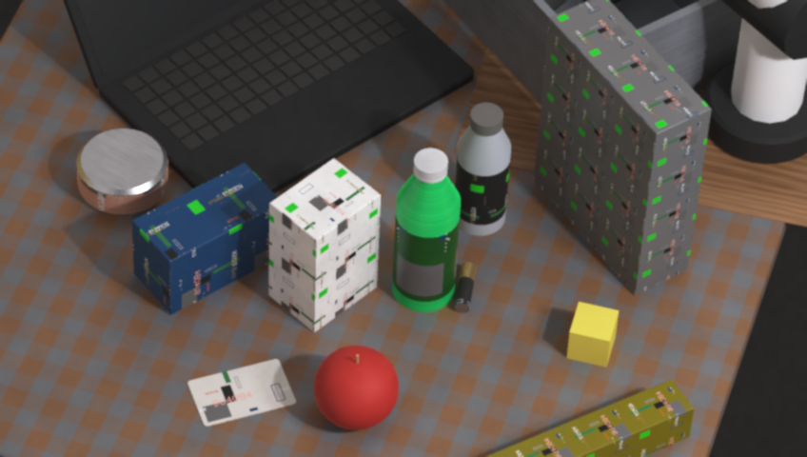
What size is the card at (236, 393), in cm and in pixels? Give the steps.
Actual size ≈ 8.4 cm
Edges: (196, 403), (287, 381)
Size in the image = √((287 - 196)² + (403 - 381)²) = 94 px
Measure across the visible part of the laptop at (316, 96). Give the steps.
Actual size ≈ 33.1 cm
Edges: (100, 96), (444, 96)
Size in the image = 444 - 100 = 344 px
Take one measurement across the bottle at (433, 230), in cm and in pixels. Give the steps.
Actual size ≈ 5.7 cm
Edges: (394, 228), (458, 232)
Size in the image = √((458 - 394)² + (232 - 228)²) = 64 px
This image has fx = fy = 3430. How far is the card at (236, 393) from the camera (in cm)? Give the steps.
Depth = focal length × actual size / size in the image = 3430 × 8.4 / 94 = 306.5 cm
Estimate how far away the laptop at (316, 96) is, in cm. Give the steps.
Depth = focal length × actual size / size in the image = 3430 × 33.1 / 344 = 330.0 cm
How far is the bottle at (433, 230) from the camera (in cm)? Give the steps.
Depth = focal length × actual size / size in the image = 3430 × 5.7 / 64 = 305.5 cm
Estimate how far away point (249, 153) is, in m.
3.246
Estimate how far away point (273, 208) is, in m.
3.050
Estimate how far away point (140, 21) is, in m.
3.307
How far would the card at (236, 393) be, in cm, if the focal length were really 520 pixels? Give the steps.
Depth = focal length × actual size / size in the image = 520 × 8.4 / 94 = 46.5 cm
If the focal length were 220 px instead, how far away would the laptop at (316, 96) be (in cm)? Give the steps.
Depth = focal length × actual size / size in the image = 220 × 33.1 / 344 = 21.2 cm
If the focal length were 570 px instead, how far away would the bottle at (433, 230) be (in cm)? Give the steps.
Depth = focal length × actual size / size in the image = 570 × 5.7 / 64 = 50.8 cm
